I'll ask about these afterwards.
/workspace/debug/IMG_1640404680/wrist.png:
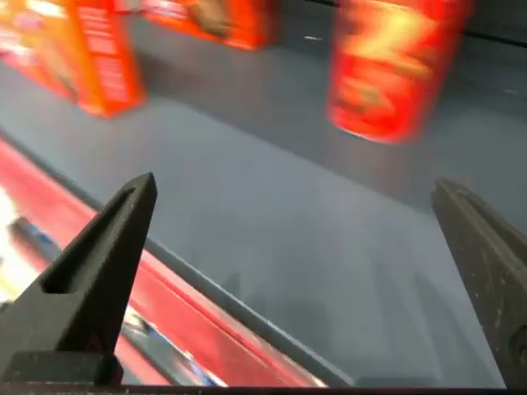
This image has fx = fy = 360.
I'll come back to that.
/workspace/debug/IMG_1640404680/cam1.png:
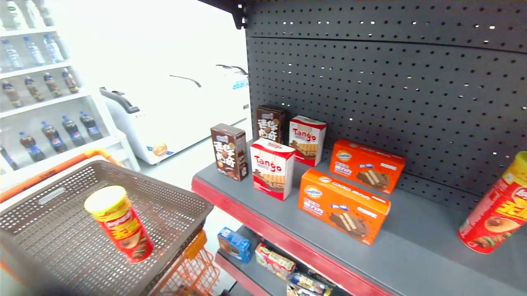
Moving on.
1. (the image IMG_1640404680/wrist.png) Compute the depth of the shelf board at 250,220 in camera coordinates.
Depth: 23.8 centimetres.
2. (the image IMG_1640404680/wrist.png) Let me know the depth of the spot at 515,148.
Approximately 27.4 centimetres.
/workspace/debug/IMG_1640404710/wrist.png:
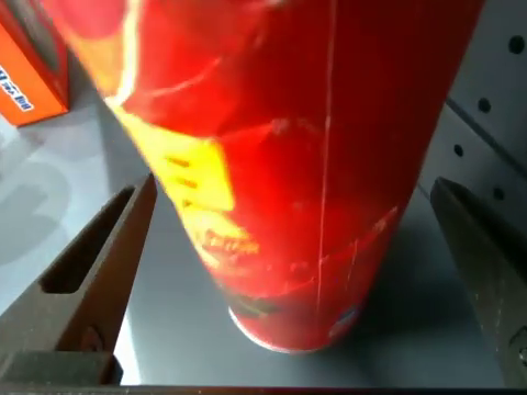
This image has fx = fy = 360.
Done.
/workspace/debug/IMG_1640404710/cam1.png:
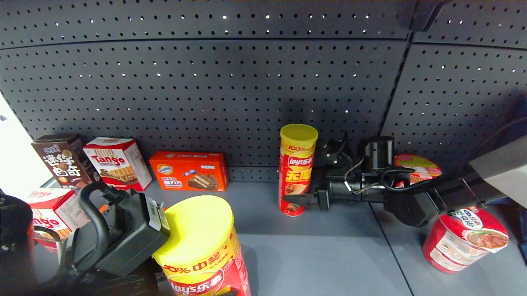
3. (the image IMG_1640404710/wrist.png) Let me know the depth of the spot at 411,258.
Somewhere near 17.4 centimetres.
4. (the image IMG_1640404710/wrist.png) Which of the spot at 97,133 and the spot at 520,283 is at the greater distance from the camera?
The spot at 97,133.
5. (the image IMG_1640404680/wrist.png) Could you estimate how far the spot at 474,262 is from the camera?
Maybe 9.6 centimetres.
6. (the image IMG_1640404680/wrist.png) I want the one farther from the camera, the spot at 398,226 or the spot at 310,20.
That would be the spot at 310,20.
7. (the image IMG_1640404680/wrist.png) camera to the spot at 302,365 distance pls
The spot at 302,365 sits about 17.6 centimetres away.
